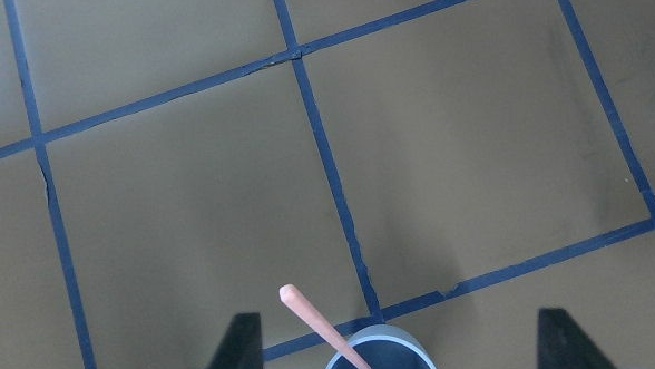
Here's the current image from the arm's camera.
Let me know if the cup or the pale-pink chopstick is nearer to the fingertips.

The pale-pink chopstick.

